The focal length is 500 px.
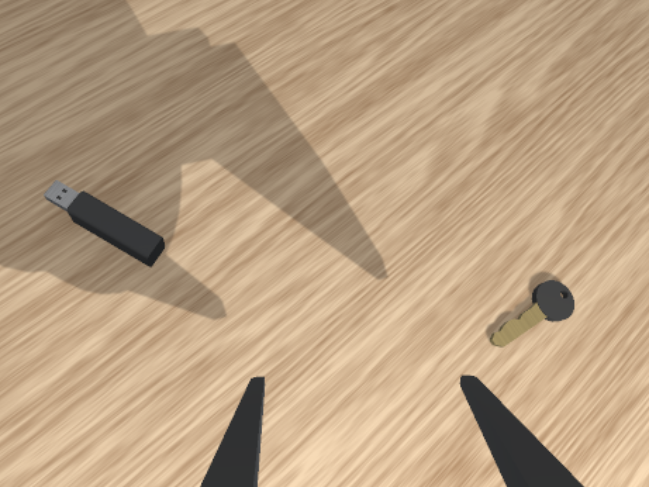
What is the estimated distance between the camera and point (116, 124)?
0.21m

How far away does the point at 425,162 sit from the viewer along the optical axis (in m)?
0.25

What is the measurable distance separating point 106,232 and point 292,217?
0.255 feet

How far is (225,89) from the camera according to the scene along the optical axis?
0.769 ft

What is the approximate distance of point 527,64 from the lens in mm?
283

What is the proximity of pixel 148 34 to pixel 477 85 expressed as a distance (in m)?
0.17

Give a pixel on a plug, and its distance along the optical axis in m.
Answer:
(107, 223), 0.186 m

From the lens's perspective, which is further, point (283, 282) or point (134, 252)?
point (283, 282)

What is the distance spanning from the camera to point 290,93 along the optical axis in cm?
24.2

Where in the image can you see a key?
[538, 311]

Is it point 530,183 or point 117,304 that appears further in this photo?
point 530,183

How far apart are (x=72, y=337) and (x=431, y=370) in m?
0.14

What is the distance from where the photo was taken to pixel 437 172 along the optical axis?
245mm

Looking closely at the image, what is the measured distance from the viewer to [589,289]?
0.24 meters

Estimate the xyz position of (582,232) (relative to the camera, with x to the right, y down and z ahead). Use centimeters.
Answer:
(12.4, -0.5, 25.2)

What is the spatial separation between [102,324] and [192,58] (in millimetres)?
132

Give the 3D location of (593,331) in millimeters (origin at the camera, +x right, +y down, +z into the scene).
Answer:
(122, 40, 234)

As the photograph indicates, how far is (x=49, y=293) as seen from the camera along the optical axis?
7.26 inches
